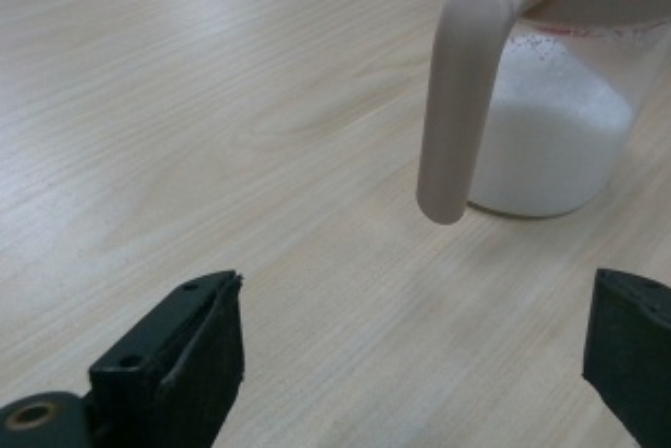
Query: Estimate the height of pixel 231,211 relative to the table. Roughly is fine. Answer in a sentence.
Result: Pixel 231,211 is 0 cm above the table.
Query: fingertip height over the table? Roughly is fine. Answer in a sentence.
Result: To bring its tips level with the table, the hand must descend 4 cm.
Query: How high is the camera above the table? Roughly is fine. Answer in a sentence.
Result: The lens's height over the table is 14 cm.
